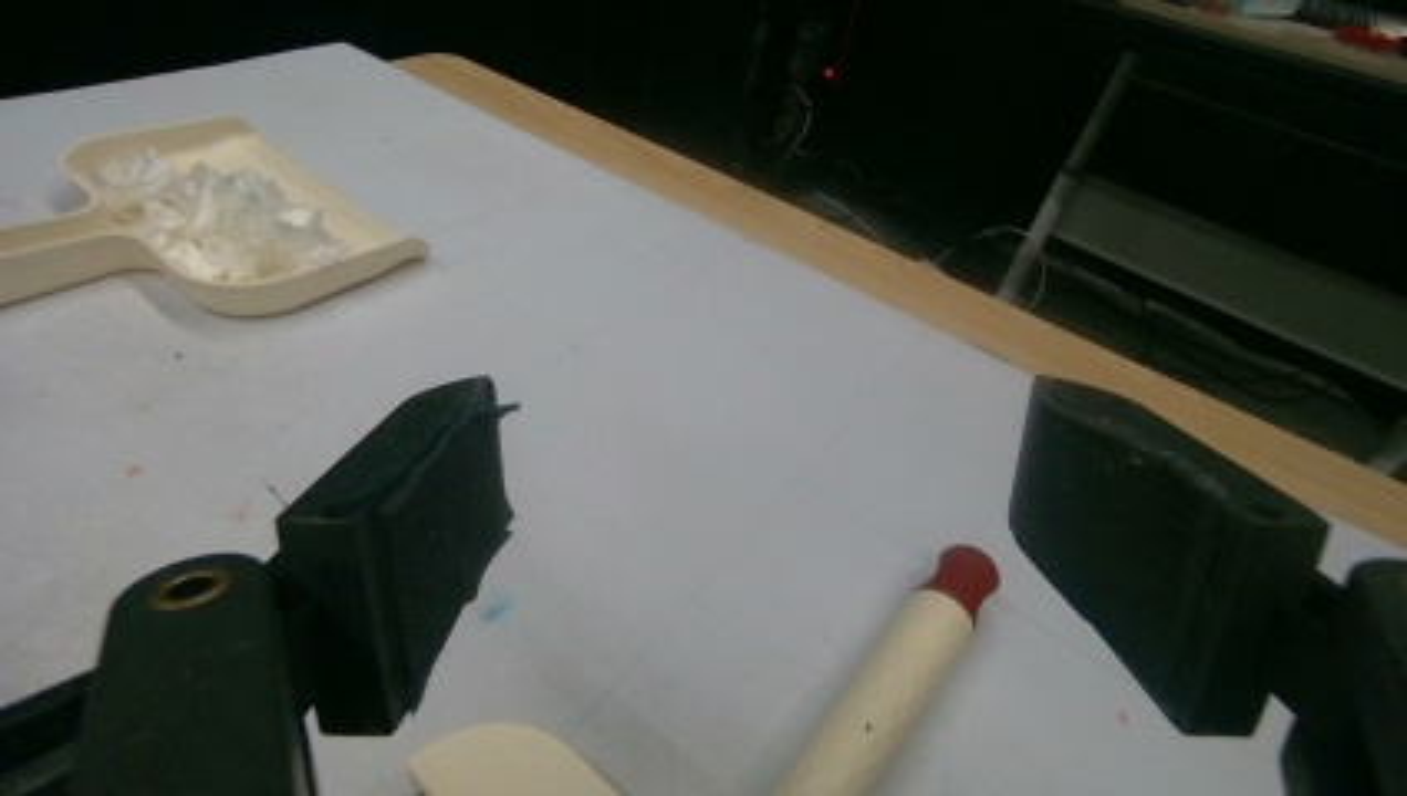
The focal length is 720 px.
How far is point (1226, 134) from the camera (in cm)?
126.4
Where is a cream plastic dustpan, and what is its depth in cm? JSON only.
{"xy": [64, 250], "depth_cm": 30.4}
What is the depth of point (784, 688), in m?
0.23
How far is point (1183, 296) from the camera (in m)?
1.50
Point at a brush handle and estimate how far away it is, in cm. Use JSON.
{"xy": [890, 688], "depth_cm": 21.2}
